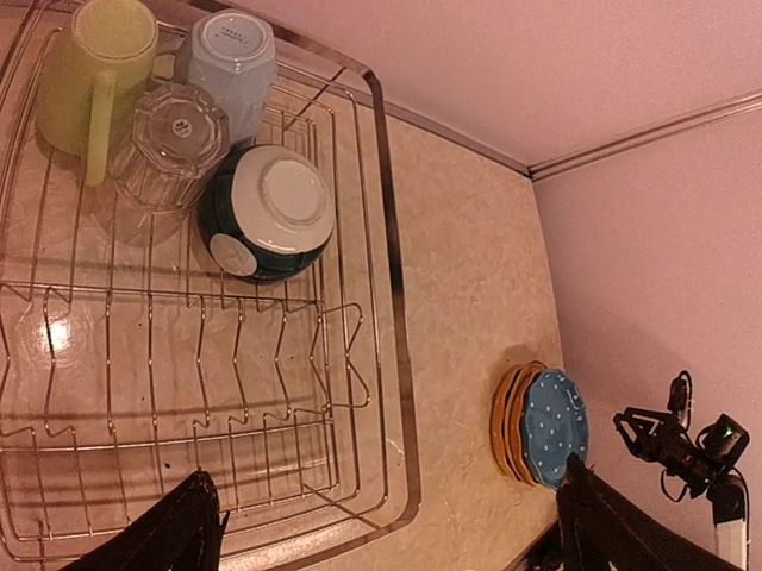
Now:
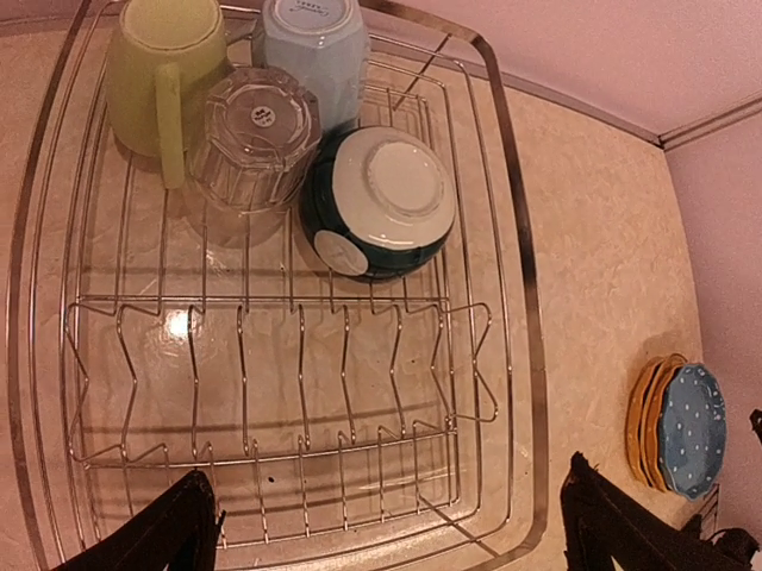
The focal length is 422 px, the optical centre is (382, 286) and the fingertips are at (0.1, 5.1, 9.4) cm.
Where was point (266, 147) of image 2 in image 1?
[182, 155]
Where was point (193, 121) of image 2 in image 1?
[116, 126]
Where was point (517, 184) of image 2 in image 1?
[389, 204]
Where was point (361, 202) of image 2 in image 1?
[255, 210]
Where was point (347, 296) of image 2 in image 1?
[235, 295]
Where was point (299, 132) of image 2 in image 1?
[211, 145]
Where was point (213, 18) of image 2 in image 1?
[151, 33]
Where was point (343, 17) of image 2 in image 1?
[259, 47]
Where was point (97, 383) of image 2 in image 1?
[7, 369]
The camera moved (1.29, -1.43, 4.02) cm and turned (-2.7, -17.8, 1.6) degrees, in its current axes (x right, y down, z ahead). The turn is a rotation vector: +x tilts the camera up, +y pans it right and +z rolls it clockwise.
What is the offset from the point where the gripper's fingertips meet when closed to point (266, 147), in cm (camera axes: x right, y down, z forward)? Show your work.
Same point in image 1: (182, 155)
Lens distortion: too large to triangulate
Estimated depth ≈ 20.4 cm
Right of the camera ≈ -6.0 cm
Down from the camera ≈ -7.2 cm
Offset = (right, down, depth) - fingertips = (-6.0, -7.2, 20.4) - (0.1, 5.1, 9.4) = (-6.1, -12.3, 11.0) cm
If I closed now, would that point be between the fingertips? no
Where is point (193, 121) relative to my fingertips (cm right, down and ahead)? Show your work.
Same point in image 1: (116, 126)
Lens distortion: too large to triangulate
Estimated depth ≈ 20.8 cm
Right of the camera ≈ -10.6 cm
Down from the camera ≈ -9.2 cm
Offset = (right, down, depth) - fingertips = (-10.6, -9.2, 20.8) - (0.1, 5.1, 9.4) = (-10.7, -14.3, 11.4) cm
If I closed now, would that point be between the fingertips? no
